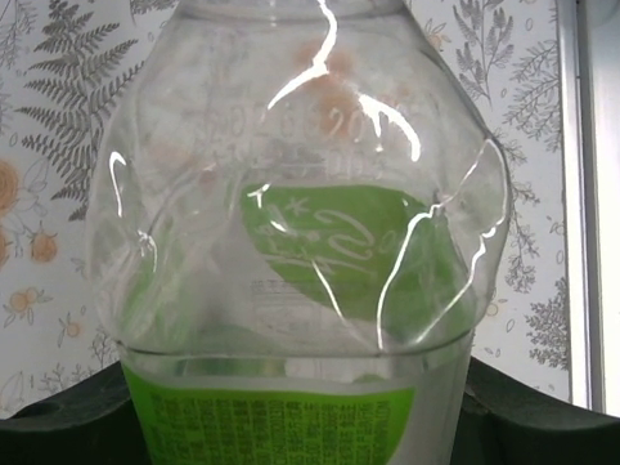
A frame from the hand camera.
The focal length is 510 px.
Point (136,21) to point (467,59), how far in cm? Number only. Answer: 21.9
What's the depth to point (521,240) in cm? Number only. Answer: 30.7
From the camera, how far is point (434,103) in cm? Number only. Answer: 32.5
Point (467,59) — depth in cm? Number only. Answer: 32.2
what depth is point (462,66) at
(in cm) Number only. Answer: 32.2
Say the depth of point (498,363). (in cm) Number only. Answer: 29.9
